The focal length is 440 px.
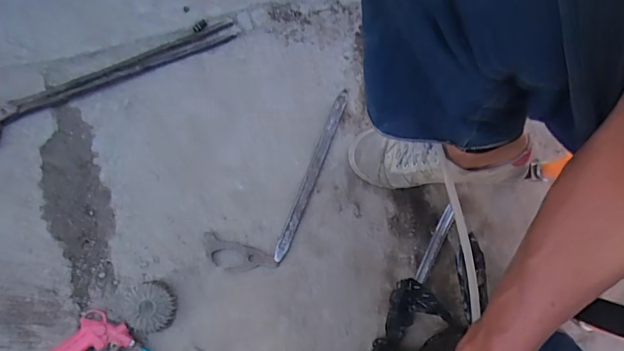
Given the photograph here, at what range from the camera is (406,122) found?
0.529 metres

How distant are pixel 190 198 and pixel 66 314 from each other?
0.250m

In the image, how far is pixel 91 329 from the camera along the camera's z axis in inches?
25.16

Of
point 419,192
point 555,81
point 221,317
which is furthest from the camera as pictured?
point 419,192

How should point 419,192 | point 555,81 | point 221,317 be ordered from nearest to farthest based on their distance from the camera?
1. point 555,81
2. point 221,317
3. point 419,192

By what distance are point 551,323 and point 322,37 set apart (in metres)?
0.589

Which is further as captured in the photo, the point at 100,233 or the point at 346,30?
the point at 346,30

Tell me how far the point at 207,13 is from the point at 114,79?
19.6 centimetres

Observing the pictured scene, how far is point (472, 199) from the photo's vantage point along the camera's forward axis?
0.735m

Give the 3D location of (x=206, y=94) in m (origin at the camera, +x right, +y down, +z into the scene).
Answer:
(-0.177, -0.135, 0.735)

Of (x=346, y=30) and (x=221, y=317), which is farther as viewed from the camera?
(x=346, y=30)

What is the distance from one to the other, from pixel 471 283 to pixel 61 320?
1.968 ft

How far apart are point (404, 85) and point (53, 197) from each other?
56.9cm

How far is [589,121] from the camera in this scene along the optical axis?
1.087 ft

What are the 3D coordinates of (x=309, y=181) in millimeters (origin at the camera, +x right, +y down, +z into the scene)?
(-5, 10, 721)

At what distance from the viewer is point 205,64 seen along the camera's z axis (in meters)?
0.753

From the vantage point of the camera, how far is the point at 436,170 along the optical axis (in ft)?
2.181

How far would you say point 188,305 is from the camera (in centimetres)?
66.7

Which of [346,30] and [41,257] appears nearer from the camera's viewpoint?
[41,257]

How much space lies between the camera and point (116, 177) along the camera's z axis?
2.327ft

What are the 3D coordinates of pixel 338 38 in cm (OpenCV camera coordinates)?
(4.8, -24.7, 79.1)

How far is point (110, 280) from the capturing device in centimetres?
67.9

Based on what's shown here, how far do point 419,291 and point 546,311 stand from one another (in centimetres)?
27.2
